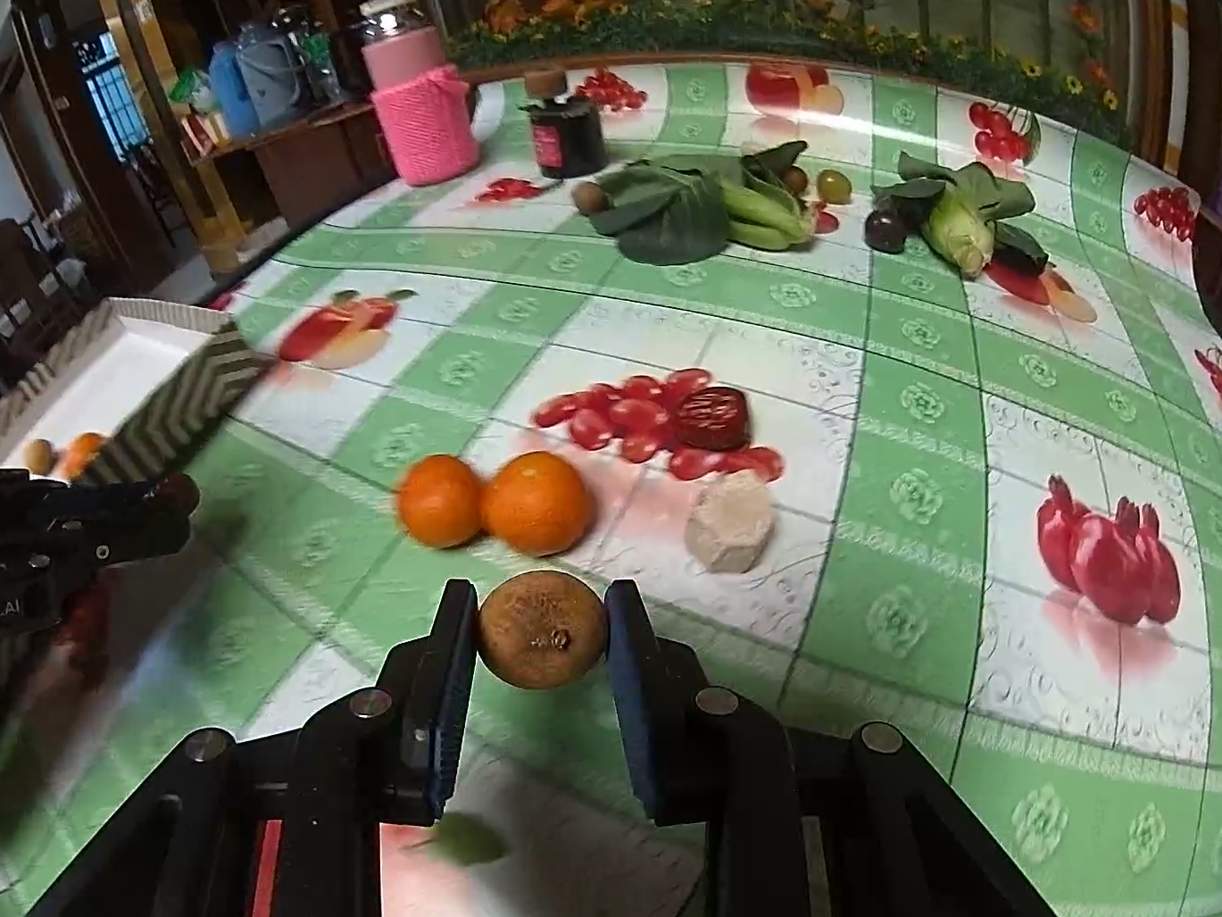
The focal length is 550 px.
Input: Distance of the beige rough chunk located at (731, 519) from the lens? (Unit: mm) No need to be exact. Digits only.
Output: 149
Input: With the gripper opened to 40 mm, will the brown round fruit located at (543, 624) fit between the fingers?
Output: yes
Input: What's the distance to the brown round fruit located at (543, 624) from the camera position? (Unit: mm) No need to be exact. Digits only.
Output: 107
